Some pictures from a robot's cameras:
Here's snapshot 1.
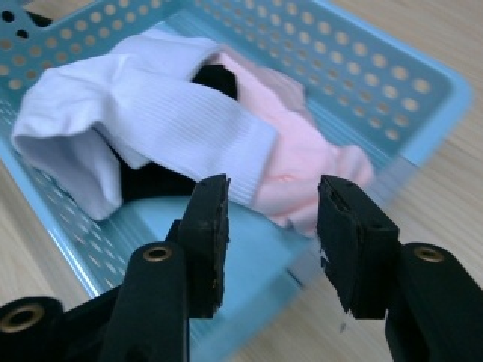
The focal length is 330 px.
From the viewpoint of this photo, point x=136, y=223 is 23.5 cm away.
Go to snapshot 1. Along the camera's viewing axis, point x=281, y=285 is 13.1 cm out.
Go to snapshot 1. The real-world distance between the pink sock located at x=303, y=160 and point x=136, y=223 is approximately 12.9 cm.
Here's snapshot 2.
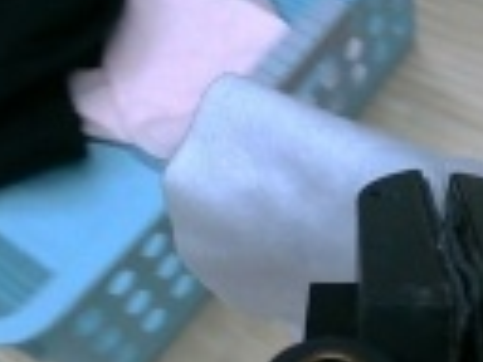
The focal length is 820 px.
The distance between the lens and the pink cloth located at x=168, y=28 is 37.4 cm.
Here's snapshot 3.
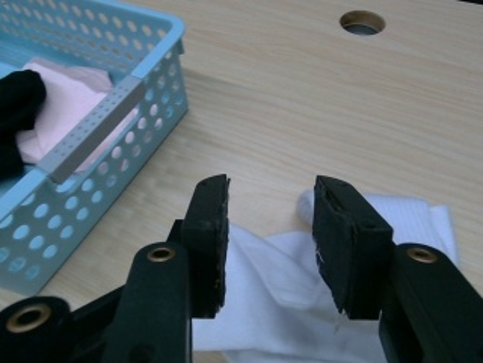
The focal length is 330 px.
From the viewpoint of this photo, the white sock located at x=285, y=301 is 19.3 cm away.
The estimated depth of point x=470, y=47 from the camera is 32.9 cm.
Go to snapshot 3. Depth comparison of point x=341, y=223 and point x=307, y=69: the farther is point x=307, y=69.
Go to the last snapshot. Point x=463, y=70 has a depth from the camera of 31.2 cm.
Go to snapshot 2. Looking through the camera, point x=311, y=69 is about 25.7 cm away.
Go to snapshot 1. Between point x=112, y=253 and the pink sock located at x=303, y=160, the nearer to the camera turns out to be point x=112, y=253.
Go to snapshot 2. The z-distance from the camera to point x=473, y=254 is 8.8 cm.
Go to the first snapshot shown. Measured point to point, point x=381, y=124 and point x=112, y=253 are 20.1 cm apart.
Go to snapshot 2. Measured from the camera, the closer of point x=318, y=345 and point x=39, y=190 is point x=318, y=345.
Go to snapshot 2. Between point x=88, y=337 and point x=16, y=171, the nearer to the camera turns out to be point x=88, y=337.
